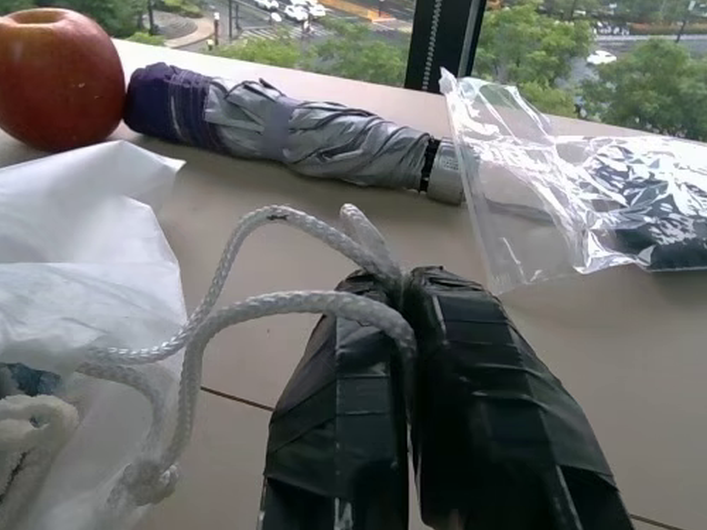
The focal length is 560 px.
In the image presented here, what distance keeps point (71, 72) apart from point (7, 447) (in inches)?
10.17

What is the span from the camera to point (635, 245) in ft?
0.93

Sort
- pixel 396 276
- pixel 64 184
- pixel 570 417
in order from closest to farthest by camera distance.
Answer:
pixel 570 417
pixel 396 276
pixel 64 184

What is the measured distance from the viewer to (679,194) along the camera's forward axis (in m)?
0.31

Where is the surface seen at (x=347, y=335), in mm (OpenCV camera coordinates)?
(-1, 9, 73)

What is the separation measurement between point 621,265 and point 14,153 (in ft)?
1.20

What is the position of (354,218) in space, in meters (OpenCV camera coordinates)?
(0.000, -0.009, 0.102)

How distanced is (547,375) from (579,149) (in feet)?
0.99

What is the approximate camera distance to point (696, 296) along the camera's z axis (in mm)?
275

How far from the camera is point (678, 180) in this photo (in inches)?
12.45

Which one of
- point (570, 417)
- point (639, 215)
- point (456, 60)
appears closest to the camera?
point (570, 417)

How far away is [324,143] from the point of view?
328 mm

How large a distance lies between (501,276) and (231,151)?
189mm

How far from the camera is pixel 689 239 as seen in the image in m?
0.29

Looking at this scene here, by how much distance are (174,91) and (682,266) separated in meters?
0.31

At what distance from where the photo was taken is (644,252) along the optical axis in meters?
0.28

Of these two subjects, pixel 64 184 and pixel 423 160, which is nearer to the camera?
pixel 64 184

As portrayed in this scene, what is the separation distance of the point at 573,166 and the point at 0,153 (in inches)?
13.93

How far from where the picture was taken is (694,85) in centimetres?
91.3

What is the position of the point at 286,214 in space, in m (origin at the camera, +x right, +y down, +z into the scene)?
(-0.013, -0.010, 0.105)

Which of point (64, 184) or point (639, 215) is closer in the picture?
point (64, 184)

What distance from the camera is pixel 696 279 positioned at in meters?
0.29

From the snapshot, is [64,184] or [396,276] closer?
[396,276]
